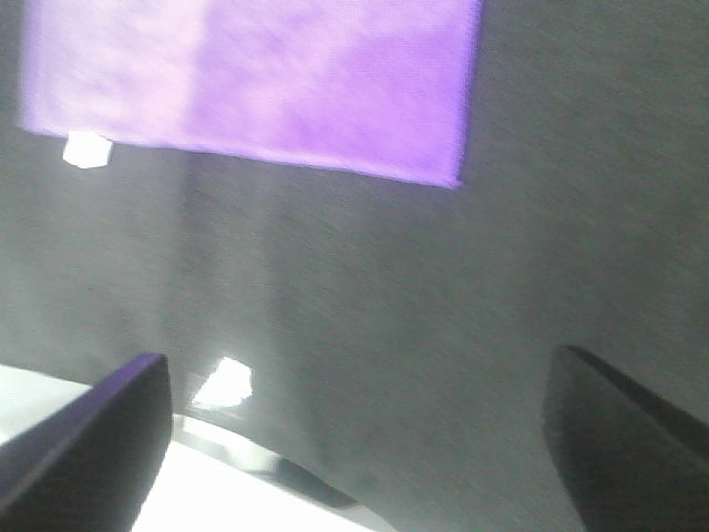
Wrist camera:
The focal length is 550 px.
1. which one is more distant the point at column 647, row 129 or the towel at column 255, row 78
the towel at column 255, row 78
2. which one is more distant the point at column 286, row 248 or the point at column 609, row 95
the point at column 286, row 248
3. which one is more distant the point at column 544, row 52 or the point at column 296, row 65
the point at column 296, row 65
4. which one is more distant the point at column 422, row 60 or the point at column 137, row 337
the point at column 137, row 337
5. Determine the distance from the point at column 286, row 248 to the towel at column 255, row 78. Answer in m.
0.109m
